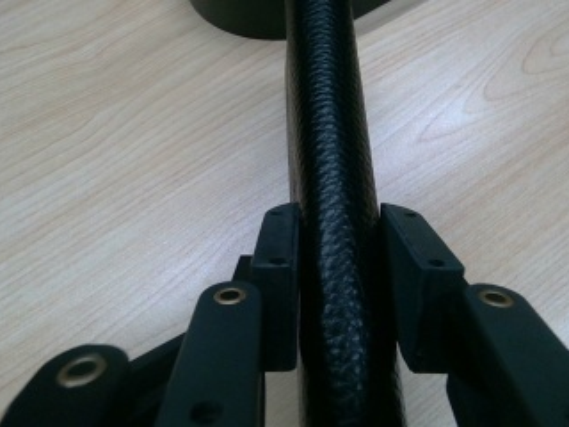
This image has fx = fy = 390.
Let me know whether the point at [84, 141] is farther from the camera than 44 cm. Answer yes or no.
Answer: no
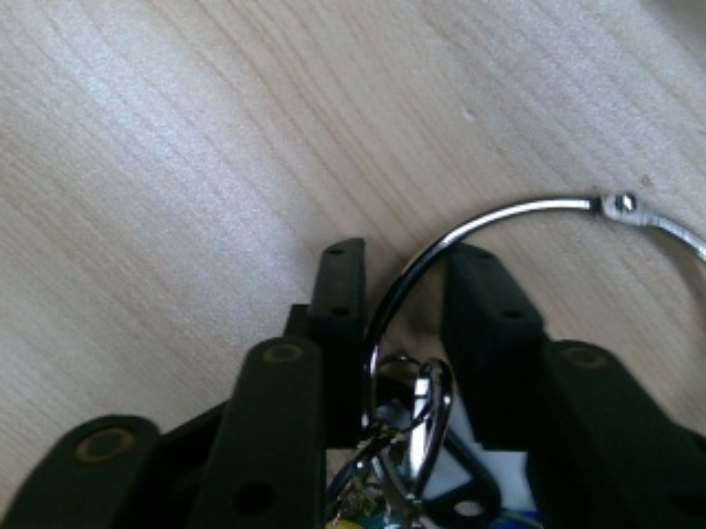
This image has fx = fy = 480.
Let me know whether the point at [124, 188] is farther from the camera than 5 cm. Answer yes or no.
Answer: yes
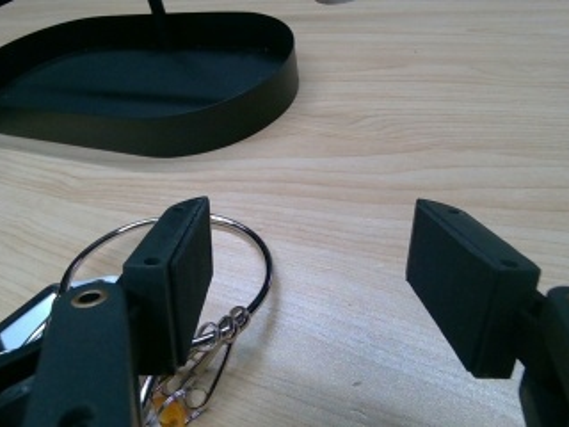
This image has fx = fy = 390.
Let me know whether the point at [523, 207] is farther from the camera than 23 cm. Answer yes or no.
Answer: no
